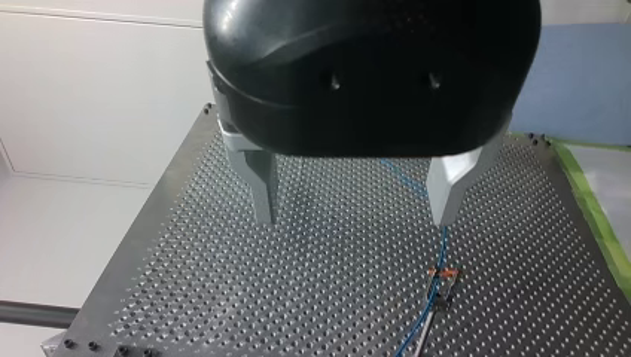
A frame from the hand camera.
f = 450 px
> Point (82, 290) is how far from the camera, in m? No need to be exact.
Maybe 1.48 m.
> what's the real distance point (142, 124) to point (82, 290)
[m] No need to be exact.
About 0.62 m, straight-line.
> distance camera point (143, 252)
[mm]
Estimated at 700 mm.
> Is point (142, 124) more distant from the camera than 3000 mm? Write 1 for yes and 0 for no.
0
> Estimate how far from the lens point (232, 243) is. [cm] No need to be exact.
Estimated at 73 cm.
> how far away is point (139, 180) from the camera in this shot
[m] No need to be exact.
Somewhere near 1.86 m.
